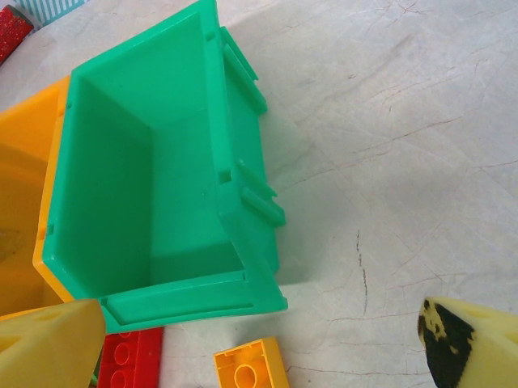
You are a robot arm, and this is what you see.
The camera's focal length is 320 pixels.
How far does the orange lego at (251, 368) sit from the gripper fingertips, in centimetres? Answer: 9.2cm
